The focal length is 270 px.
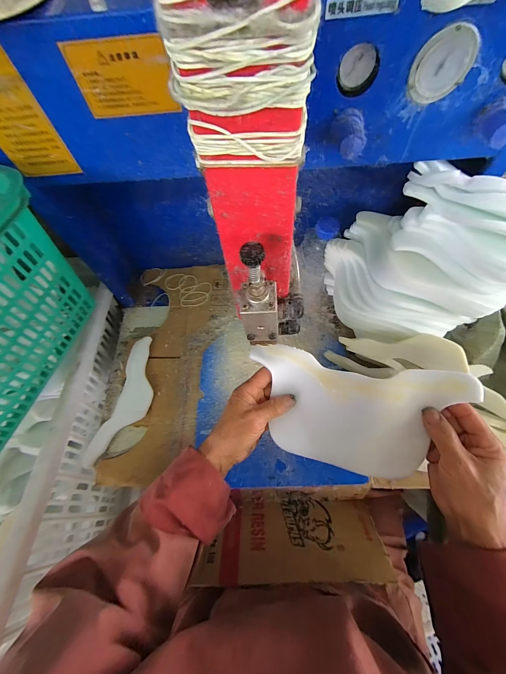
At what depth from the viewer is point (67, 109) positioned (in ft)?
0.97

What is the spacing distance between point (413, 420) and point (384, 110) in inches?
13.90

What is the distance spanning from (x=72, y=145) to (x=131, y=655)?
0.52 meters

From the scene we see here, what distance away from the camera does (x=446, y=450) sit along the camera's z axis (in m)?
0.28

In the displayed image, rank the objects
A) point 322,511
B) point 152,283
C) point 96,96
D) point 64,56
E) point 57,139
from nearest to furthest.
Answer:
point 64,56 < point 96,96 < point 57,139 < point 322,511 < point 152,283

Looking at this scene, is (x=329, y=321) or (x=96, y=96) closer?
(x=96, y=96)

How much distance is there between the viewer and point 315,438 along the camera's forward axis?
344 mm

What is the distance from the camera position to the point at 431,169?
0.35 meters

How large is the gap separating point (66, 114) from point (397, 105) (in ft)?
1.20

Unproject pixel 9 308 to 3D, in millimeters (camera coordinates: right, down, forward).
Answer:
(-315, -36, 348)

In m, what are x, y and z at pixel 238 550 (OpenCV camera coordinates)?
(-0.024, 0.354, 0.447)

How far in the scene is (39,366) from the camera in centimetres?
41.9

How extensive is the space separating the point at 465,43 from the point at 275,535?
0.68 meters

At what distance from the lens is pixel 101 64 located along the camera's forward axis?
26.4 cm

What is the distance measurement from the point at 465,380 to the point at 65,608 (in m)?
0.44

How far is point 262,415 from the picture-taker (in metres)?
0.33

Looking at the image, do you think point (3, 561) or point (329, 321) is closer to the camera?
point (3, 561)

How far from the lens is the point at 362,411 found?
0.33 m

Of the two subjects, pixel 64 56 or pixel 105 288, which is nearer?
pixel 64 56

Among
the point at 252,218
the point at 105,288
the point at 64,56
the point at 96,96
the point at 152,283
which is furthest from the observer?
the point at 152,283

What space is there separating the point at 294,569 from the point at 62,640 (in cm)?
32.6

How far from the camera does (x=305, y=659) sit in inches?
9.14

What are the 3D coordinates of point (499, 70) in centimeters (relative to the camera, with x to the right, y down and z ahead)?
(24.9, -26.9, 27.1)
